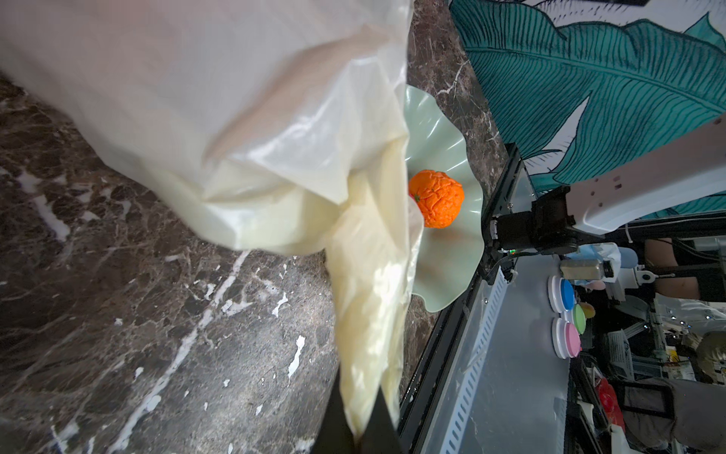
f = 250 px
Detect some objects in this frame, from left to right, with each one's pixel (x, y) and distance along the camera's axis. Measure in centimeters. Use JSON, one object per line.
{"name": "orange brain-shaped ball", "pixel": [439, 198], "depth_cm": 28.7}
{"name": "light green scalloped bowl", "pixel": [449, 257], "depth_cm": 31.7}
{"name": "clear plastic bottle", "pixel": [587, 269], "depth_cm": 68.7}
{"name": "red cloth", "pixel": [607, 397], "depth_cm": 90.3}
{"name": "teal leaf-print fabric", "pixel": [648, 85], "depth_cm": 48.2}

